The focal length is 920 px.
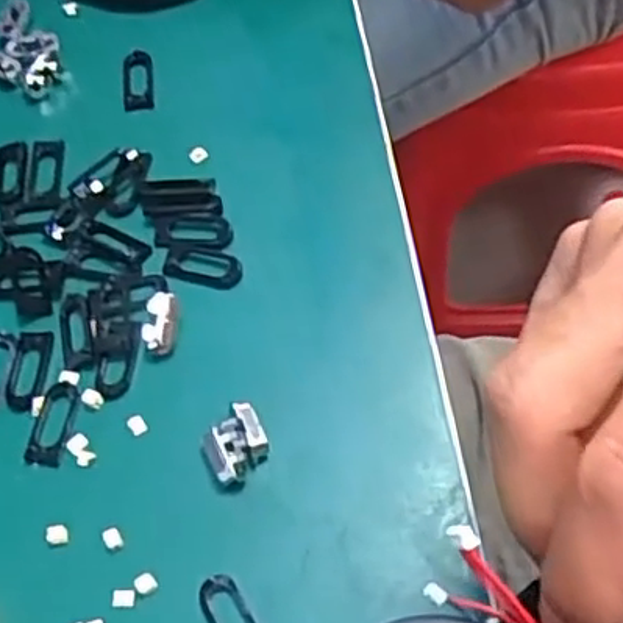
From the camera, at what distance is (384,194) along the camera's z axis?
34.2 cm

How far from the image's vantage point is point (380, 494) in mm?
287

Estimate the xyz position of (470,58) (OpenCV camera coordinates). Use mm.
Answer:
(110, -173, 633)

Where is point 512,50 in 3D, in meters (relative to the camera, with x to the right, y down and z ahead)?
(0.143, -0.184, 0.652)

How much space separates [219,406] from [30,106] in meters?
0.15

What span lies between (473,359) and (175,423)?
10.09 inches

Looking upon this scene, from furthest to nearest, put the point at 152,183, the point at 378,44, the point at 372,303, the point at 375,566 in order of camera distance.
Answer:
the point at 378,44
the point at 152,183
the point at 372,303
the point at 375,566

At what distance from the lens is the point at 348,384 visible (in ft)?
1.02

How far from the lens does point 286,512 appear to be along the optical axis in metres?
0.29

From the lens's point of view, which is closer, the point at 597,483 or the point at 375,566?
the point at 597,483

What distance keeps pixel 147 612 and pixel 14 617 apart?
3.9 cm

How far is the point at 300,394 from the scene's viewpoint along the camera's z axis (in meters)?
0.31

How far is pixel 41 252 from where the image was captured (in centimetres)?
34.2

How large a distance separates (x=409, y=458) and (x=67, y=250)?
146mm

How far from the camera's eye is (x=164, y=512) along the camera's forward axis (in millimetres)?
290

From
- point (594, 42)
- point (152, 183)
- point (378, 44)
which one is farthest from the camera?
point (594, 42)

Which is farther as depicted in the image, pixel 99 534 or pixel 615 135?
pixel 615 135

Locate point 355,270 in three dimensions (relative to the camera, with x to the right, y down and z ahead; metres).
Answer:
(0.016, -0.014, 0.330)

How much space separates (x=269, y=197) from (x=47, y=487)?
0.13 metres

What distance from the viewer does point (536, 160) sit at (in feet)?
2.50

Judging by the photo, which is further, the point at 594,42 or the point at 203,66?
the point at 594,42

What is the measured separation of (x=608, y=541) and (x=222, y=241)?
0.20 metres

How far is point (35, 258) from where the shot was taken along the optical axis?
0.34 metres
